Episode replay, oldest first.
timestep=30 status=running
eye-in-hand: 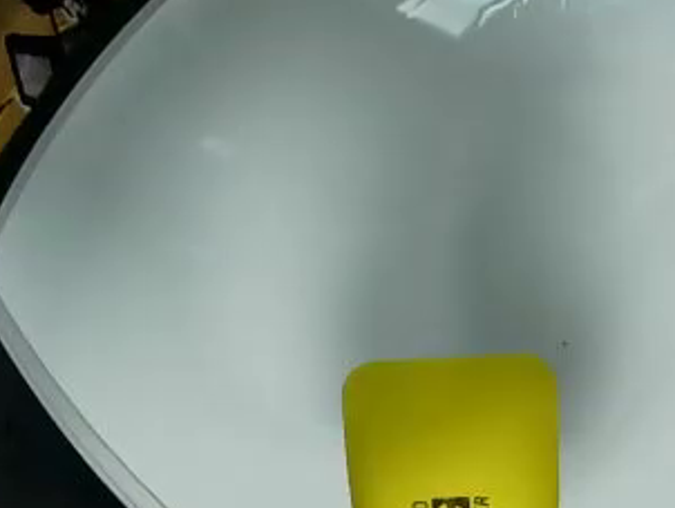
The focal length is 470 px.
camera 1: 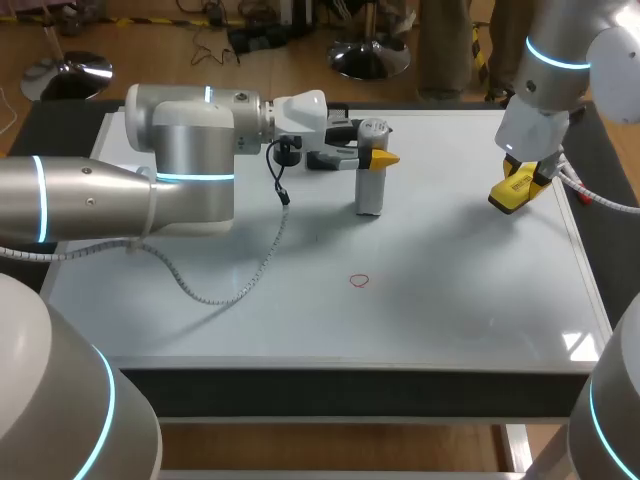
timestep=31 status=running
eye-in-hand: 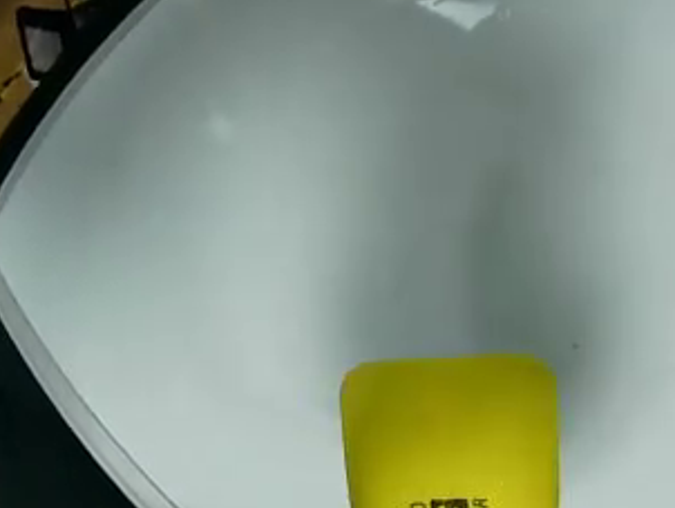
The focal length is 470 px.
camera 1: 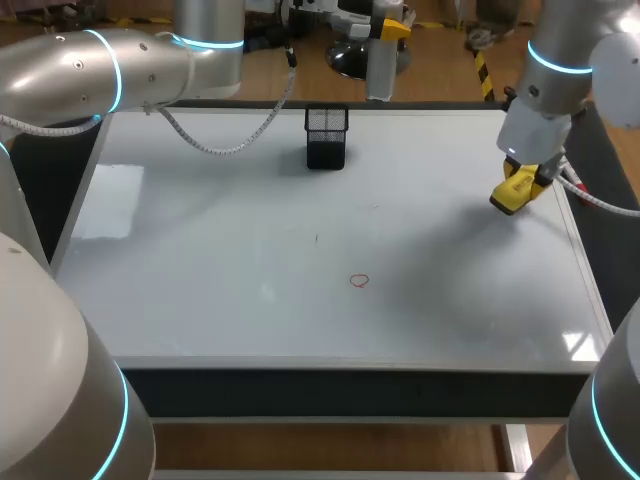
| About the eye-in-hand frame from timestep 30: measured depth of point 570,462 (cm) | 15 |
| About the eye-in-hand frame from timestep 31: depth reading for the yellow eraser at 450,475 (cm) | 9 |
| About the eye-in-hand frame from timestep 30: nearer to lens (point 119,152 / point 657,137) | point 657,137 |
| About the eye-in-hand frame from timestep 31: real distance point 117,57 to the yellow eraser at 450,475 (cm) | 28 |
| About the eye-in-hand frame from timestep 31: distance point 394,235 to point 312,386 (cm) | 7 |
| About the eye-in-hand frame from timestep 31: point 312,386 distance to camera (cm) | 18 |
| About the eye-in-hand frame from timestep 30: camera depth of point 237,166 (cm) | 21 |
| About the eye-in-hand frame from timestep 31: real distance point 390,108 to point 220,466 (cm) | 16 |
